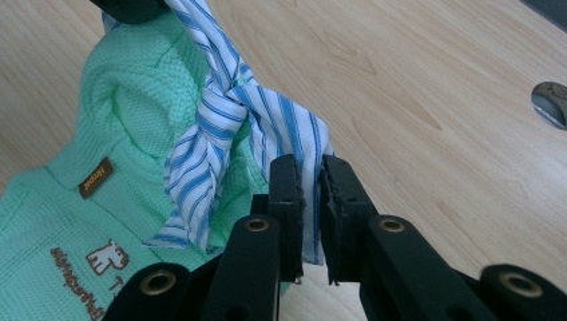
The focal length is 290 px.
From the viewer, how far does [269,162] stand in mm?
95

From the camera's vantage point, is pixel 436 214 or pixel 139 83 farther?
pixel 436 214

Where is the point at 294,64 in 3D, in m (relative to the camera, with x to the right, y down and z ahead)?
(0.010, -0.081, 0.247)

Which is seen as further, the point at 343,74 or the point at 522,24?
the point at 522,24

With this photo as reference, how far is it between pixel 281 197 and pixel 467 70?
0.268m

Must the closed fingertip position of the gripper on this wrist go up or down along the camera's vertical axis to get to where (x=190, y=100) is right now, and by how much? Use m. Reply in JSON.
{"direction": "up", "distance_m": 0.031}

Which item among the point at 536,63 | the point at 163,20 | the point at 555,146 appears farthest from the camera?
the point at 536,63

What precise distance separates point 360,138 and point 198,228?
16.4cm

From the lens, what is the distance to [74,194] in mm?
189

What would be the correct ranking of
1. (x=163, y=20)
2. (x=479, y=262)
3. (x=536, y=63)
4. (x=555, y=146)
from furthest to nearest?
(x=536, y=63)
(x=555, y=146)
(x=479, y=262)
(x=163, y=20)

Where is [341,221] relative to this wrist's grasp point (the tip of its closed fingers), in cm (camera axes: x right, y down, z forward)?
(0.6, 0.9, -3.9)

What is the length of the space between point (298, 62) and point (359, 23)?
0.246 feet

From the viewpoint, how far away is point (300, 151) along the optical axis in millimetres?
91

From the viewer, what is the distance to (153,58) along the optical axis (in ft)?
0.380

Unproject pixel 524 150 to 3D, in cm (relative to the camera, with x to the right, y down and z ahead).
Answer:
(20.1, -0.8, 24.0)

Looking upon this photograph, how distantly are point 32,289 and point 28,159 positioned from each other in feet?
0.286

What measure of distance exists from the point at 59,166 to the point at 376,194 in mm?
222

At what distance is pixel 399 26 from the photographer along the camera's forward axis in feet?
0.894

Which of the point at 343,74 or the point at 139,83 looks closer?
the point at 139,83

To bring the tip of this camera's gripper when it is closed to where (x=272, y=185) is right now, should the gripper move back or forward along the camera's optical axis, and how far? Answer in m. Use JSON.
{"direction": "back", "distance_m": 0.032}

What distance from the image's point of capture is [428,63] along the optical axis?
261 millimetres

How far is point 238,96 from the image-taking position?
0.304ft

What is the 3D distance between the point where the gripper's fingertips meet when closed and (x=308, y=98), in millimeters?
138

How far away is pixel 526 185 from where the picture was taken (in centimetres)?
23.0

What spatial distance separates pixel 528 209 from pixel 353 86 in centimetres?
16.6

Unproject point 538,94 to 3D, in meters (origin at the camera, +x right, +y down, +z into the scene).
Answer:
(0.232, -0.060, 0.262)

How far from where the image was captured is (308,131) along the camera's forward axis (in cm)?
8.9
